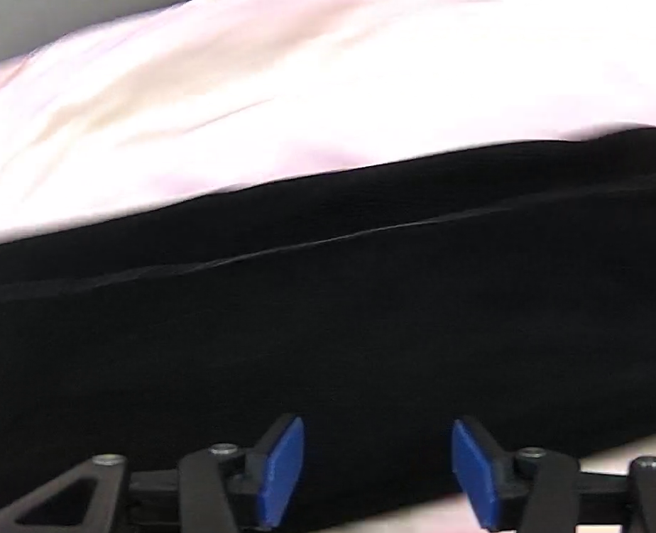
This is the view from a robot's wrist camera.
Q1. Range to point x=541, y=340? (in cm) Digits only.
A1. 22.8

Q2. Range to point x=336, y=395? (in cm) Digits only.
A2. 23.7

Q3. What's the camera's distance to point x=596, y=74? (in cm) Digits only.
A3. 35.4

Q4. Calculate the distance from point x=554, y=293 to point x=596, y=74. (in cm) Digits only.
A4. 22.2

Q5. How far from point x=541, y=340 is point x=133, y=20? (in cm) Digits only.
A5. 92.3

